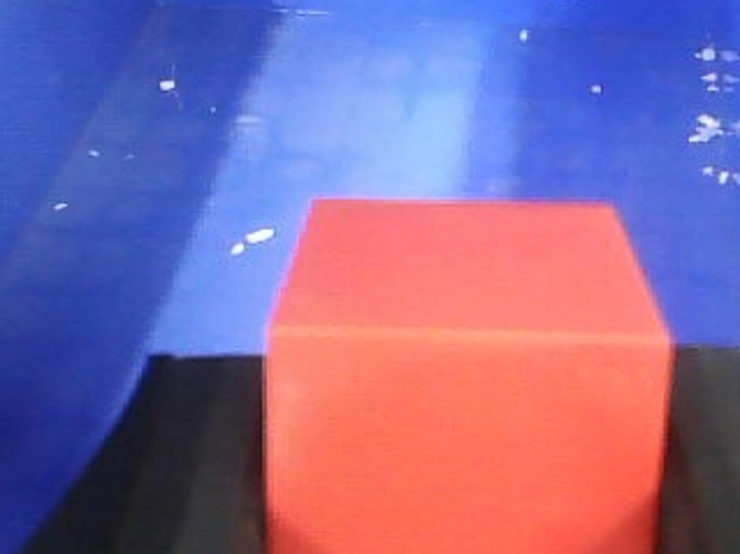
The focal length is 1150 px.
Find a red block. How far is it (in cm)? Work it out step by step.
Location: (472, 448)
Edge pixels: (264, 434), (663, 441)
Apparent span = sqrt((663 - 264)**2 + (441 - 434)**2) = 399 px
True span ~ 3.5 cm
Distance = focal length * true span / apparent span = 1150 * 3.5 / 399 = 10.1 cm
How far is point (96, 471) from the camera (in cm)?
9.3
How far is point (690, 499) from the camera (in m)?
0.09
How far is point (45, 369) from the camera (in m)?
0.44
